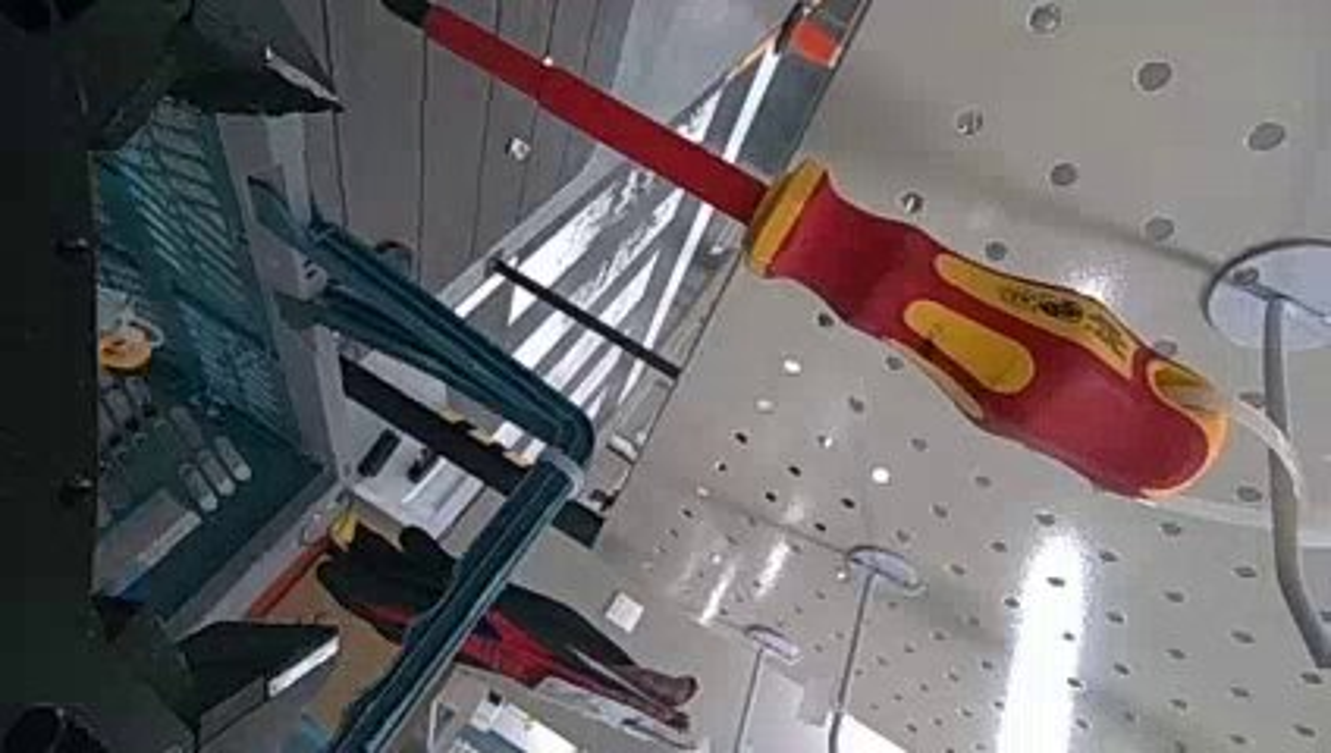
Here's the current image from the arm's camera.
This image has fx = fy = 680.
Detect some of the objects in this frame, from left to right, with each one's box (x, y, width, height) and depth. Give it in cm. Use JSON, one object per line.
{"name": "teal metal rack", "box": [94, 100, 229, 524], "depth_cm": 22.7}
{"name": "red yellow screwdriver", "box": [386, 0, 841, 496], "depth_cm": 12.5}
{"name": "metal pegboard hook", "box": [735, 624, 65, 129], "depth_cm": 44.8}
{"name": "metal pegboard hook", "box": [829, 546, 97, 207], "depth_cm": 33.9}
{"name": "white zip tie", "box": [1161, 386, 148, 122], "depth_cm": 12.4}
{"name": "metal pegboard hook", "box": [1205, 242, 126, 426], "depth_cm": 17.3}

